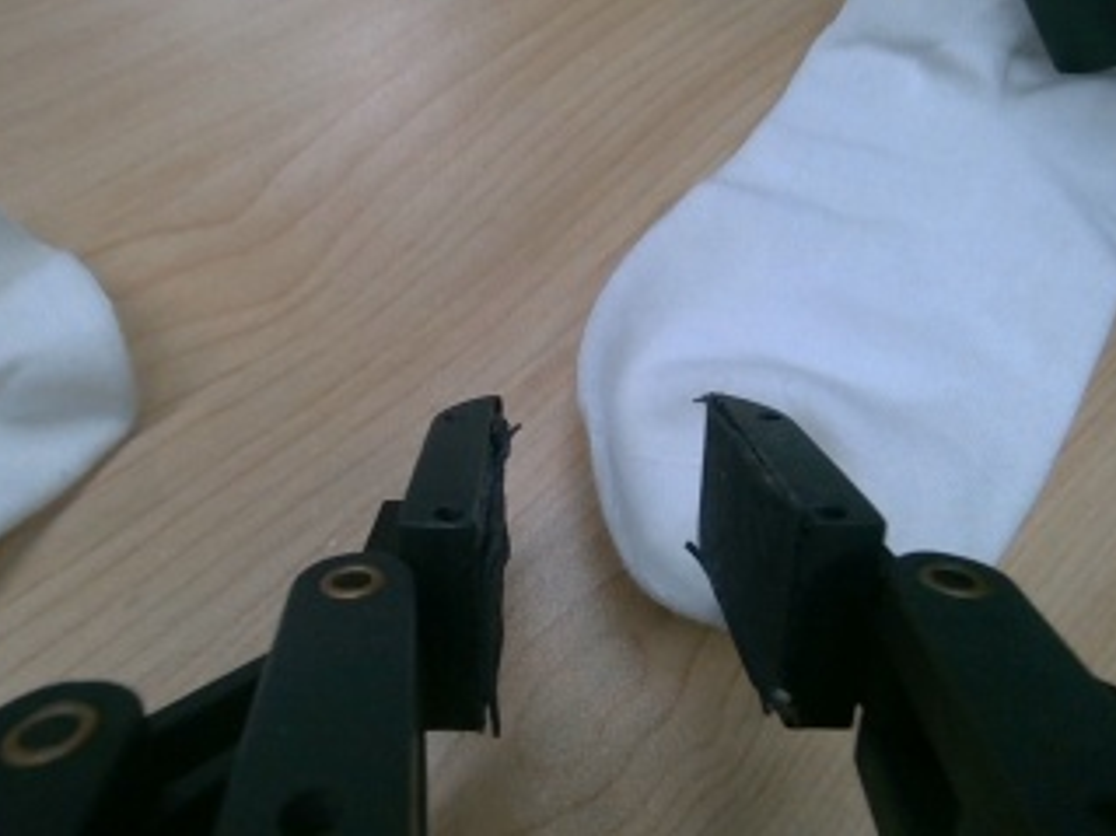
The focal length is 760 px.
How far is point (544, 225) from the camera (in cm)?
16.0
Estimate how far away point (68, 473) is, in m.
0.130
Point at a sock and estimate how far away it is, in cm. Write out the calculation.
Position in the image: (872, 285)
Edges: (706, 182), (1074, 404)
Size in the image = √((1074 − 706)² + (404 − 182)²) = 430 px
Physical size ≈ 8.1 cm
Distance = focal length × physical size / size in the image = 760 × 8.1 / 430 = 14.3 cm
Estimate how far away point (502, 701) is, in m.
0.113
